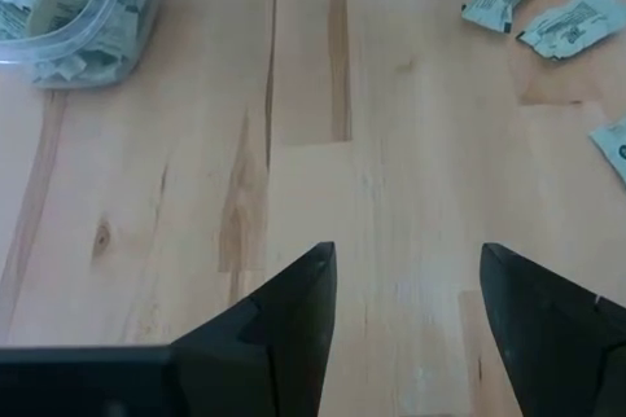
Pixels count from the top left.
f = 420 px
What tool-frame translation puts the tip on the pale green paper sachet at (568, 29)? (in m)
right by 0.098 m, up by 0.059 m, forward by 0.151 m
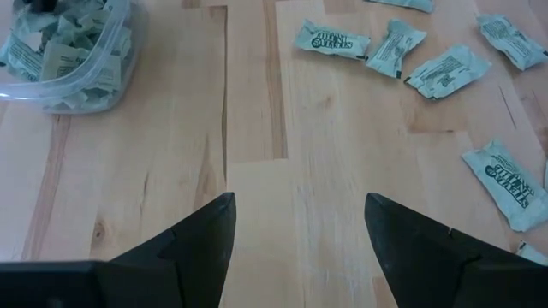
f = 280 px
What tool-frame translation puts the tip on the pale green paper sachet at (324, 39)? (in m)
right by 0.028 m, up by 0.068 m, forward by 0.147 m
